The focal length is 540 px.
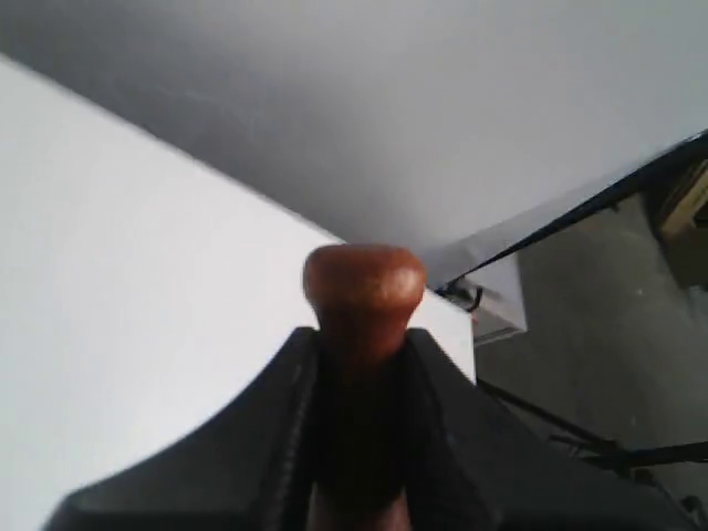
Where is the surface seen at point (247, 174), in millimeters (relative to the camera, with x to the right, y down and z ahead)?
(-97, -62, 496)

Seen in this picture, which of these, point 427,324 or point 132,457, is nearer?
point 132,457

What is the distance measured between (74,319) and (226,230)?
0.117 meters

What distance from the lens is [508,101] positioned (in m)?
0.416

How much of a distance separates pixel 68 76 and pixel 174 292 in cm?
22.3

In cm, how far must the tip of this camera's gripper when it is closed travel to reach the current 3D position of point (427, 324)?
35.7

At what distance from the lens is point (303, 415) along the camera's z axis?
83mm

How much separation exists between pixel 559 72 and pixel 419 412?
370 mm

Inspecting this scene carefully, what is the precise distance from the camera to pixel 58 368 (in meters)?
0.258

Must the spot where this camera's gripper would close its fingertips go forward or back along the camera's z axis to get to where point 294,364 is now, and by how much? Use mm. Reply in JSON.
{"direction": "back", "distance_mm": 24}

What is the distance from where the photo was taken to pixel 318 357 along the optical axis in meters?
0.104

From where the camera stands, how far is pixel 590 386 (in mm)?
1793

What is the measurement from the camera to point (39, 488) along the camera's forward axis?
0.760 ft

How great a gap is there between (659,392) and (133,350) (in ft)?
7.754

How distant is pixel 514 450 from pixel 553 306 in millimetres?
1936

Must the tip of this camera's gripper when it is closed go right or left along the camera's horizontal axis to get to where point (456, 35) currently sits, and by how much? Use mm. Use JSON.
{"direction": "right", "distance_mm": 69}

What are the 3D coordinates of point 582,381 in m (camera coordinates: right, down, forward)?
(0.737, 0.447, 1.773)

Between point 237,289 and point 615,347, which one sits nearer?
point 237,289

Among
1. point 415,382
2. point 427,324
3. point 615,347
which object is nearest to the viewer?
point 415,382

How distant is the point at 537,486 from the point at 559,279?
2.081 m

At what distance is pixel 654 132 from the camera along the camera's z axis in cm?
42.7

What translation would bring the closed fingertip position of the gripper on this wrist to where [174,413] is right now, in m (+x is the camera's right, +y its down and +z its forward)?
(-0.095, 0.055, 0.166)

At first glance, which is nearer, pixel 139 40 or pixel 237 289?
pixel 237 289

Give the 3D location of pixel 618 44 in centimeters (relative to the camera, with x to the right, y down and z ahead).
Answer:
(18.0, -13.5, 37.5)

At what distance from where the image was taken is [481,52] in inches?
15.22

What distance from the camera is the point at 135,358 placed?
0.935ft

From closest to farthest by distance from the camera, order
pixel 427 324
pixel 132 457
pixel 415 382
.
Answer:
pixel 415 382 → pixel 132 457 → pixel 427 324
